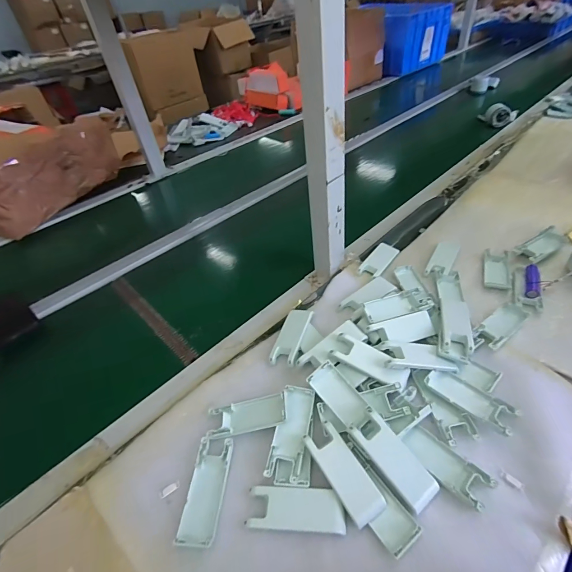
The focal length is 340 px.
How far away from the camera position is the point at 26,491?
1.321 feet

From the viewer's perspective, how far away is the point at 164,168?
1.014 m

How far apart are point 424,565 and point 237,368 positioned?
29.8 cm

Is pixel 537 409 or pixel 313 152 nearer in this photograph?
pixel 537 409

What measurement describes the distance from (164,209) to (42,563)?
888mm

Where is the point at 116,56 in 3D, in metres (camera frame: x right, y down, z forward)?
(-0.404, -0.550, 0.820)

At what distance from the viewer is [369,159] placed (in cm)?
238.8

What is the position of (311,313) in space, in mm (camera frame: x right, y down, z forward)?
(42, 43, 526)

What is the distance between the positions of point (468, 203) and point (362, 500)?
61.5cm

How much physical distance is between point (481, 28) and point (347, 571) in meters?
2.787

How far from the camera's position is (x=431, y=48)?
64.74 inches

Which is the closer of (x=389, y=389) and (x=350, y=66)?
(x=389, y=389)

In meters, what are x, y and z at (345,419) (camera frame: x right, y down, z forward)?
(0.071, 0.159, 0.398)

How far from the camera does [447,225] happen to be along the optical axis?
0.662 meters

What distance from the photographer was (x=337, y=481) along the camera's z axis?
35.4cm

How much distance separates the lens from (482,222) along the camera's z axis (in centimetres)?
64.4

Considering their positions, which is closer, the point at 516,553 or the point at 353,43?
the point at 516,553

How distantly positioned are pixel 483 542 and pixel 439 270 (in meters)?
0.379

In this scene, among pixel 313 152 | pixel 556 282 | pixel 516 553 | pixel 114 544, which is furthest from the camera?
pixel 556 282

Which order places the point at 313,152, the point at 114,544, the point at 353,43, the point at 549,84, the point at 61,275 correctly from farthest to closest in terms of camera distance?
the point at 549,84 > the point at 353,43 > the point at 61,275 > the point at 313,152 > the point at 114,544

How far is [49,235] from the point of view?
0.856m

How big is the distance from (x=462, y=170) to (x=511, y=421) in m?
0.677

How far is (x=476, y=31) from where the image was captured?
6.731ft
